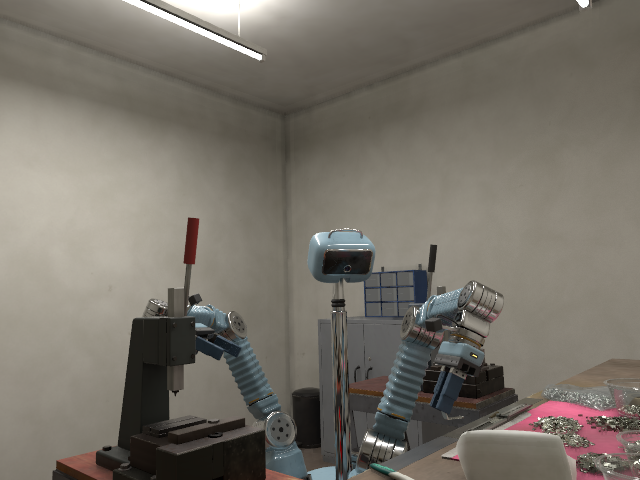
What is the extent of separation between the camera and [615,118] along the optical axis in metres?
2.662

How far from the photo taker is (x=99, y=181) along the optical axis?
3.080 m

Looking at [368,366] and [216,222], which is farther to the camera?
[216,222]

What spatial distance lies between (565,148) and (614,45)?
573mm

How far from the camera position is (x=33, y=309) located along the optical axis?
2739mm

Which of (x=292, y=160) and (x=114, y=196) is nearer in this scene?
(x=114, y=196)

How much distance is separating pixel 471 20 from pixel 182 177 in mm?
2096

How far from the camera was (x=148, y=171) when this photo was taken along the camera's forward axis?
333.4 cm

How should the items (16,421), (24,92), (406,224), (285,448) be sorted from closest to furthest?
1. (285,448)
2. (16,421)
3. (24,92)
4. (406,224)

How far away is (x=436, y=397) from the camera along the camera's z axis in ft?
3.299

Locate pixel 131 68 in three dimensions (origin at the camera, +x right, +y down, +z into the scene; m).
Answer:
(-1.231, -1.120, 3.313)

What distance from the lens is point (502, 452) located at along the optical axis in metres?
0.700

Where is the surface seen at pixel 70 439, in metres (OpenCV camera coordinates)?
(-1.385, 1.107, 2.816)

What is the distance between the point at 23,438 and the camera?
264.4 centimetres

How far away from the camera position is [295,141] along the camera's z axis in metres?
4.246

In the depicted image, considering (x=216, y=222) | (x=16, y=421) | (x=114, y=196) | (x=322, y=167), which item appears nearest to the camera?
(x=16, y=421)

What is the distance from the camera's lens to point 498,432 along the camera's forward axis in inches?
27.89

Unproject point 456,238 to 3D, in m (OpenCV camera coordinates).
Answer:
(0.866, -0.010, 3.218)

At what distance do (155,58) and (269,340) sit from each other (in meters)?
2.187

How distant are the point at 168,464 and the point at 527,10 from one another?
2.943 meters

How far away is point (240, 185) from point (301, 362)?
4.840 ft

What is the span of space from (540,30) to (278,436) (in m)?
2.704

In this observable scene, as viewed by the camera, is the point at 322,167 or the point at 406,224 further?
the point at 322,167
